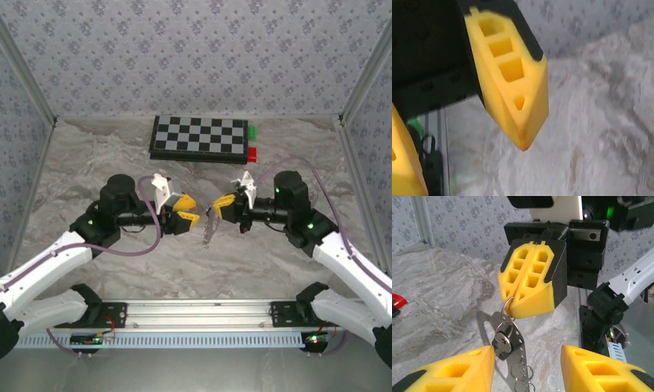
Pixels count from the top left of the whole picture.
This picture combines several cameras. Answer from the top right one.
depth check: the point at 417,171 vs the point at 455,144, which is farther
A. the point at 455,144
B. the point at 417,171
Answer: A. the point at 455,144
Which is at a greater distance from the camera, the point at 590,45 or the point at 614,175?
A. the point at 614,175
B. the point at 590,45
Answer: B. the point at 590,45
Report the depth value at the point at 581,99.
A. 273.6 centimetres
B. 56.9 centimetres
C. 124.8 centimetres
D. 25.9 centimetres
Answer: B. 56.9 centimetres
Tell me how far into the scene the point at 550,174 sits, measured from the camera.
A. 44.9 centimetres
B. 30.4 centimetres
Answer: A. 44.9 centimetres
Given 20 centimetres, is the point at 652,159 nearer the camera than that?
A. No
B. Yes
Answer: A. No
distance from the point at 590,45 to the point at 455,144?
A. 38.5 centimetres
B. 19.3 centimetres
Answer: A. 38.5 centimetres
